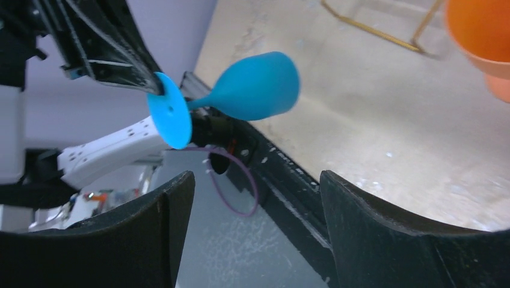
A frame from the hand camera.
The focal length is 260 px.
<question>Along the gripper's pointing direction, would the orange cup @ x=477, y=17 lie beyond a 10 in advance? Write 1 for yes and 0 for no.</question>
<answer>0</answer>
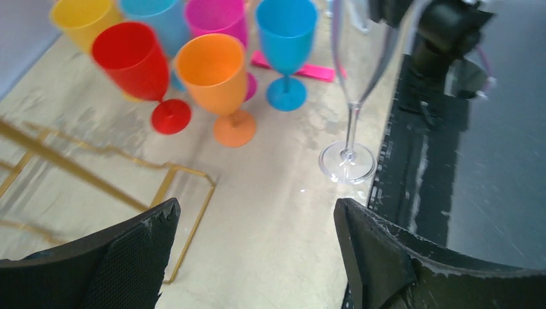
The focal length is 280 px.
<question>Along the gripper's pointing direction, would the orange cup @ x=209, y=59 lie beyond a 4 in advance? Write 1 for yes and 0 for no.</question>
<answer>1</answer>
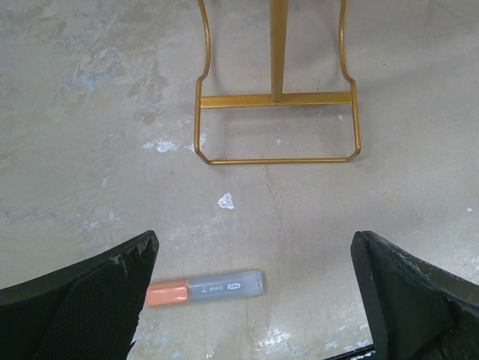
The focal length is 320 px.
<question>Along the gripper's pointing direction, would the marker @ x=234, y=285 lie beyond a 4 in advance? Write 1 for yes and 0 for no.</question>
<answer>0</answer>
